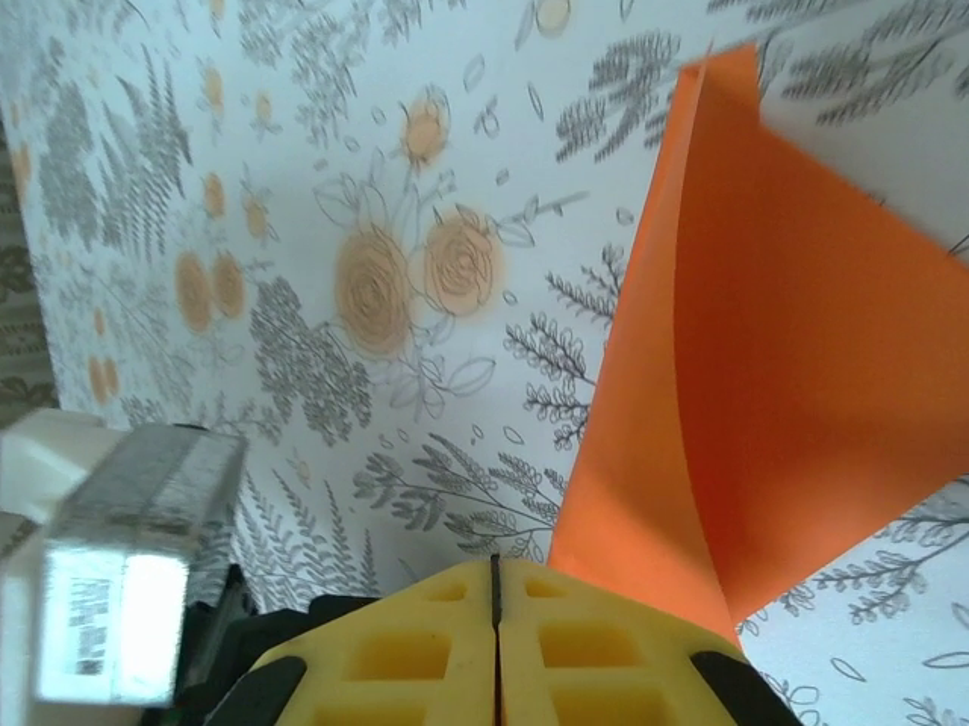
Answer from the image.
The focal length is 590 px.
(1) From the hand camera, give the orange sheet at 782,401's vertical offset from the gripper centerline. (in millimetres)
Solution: up: 21 millimeters
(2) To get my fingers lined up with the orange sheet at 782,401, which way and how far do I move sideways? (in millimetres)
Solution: right: 51 millimeters
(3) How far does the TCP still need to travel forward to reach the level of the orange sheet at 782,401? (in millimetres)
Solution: 22 millimeters
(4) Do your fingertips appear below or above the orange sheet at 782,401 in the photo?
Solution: below
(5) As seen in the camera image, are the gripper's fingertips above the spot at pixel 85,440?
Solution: no
